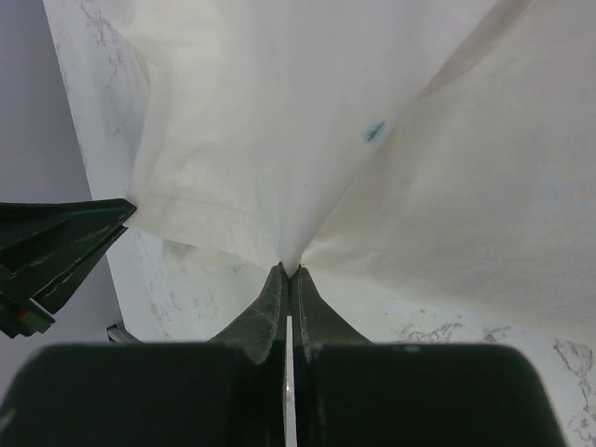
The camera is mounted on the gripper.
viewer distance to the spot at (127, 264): 40 cm
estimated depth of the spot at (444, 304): 17 cm
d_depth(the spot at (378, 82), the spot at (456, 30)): 2 cm
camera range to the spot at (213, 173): 23 cm
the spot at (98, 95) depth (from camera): 33 cm
